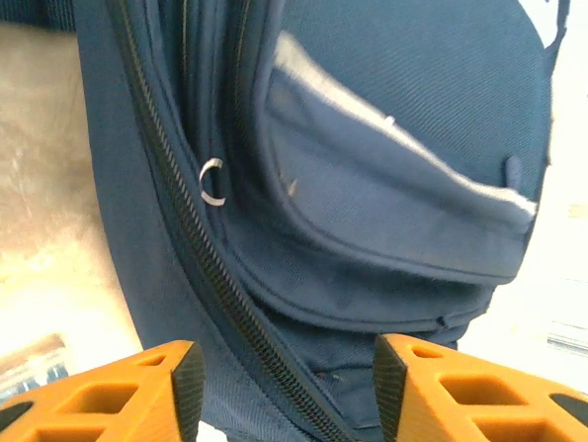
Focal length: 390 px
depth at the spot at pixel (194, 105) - 107 mm
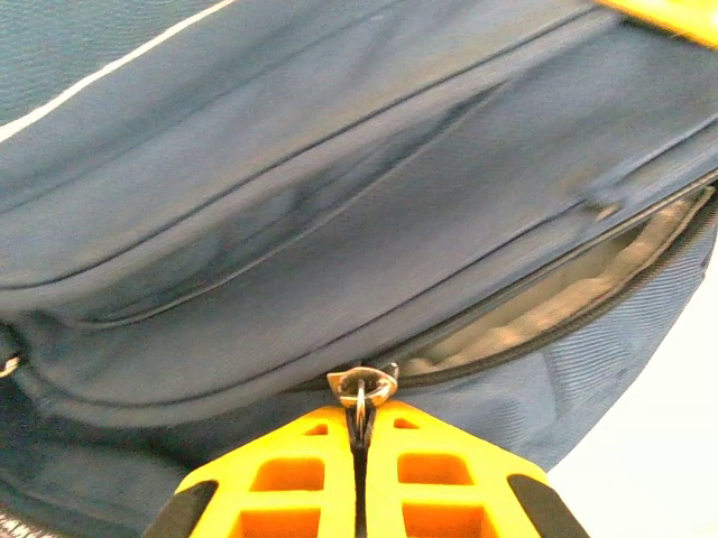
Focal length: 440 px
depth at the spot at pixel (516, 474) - 63 mm
